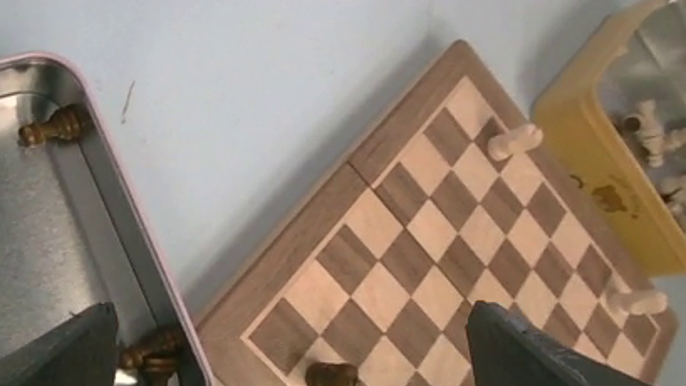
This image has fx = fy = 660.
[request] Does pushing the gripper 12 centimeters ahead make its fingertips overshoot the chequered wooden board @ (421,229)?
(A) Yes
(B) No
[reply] (B) No
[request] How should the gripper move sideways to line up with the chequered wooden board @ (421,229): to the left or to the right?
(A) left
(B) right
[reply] (B) right
